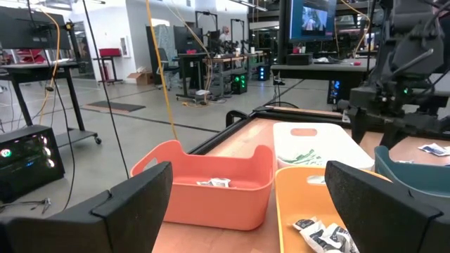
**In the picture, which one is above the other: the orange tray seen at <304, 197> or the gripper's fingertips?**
The gripper's fingertips.

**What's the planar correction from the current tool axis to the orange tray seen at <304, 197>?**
10.1 centimetres right; 15.1 centimetres down.

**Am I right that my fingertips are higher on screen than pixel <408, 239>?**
Yes.

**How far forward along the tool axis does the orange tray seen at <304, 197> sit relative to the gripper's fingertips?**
About 17.8 centimetres.

